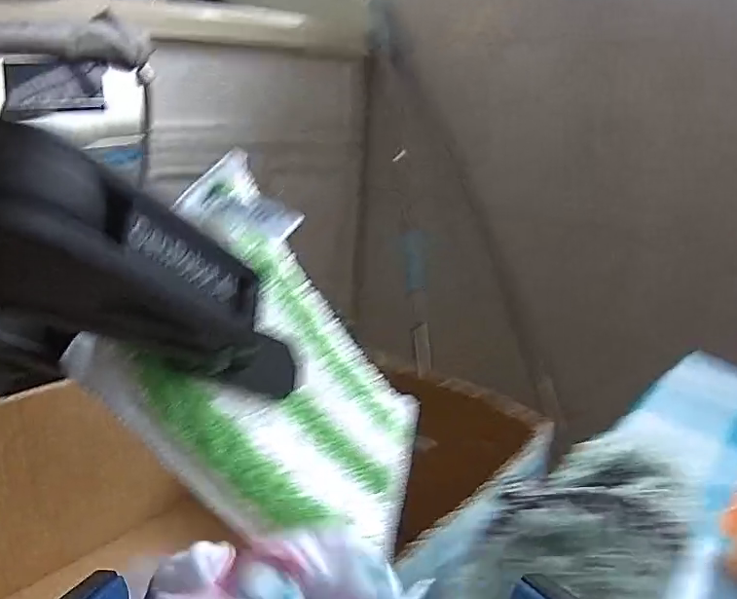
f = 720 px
Question: The spot at pixel column 515, row 225 — depth, in centimeters? No need to be exact.
Answer: 115

Question: Is it more than 200 cm from the camera to the spot at pixel column 402, row 200? Answer yes or no.
Answer: no

Question: Distance from camera: which is greater, the spot at pixel column 171, row 83 or the spot at pixel column 524, row 217?
Answer: spot at pixel column 524, row 217

Question: please estimate depth for the spot at pixel column 349, row 292
Answer in centimeters. No need to be exact.
Answer: 134

Question: What is the distance between the camera and the spot at pixel column 370, row 250, in centimeters? No need to be exact.
Answer: 136

Question: Estimate, in the real 3D scene, the distance from the spot at pixel column 515, row 225 to the spot at pixel column 171, row 83. Answer in centimeters. No need to be exact.
Answer: 57

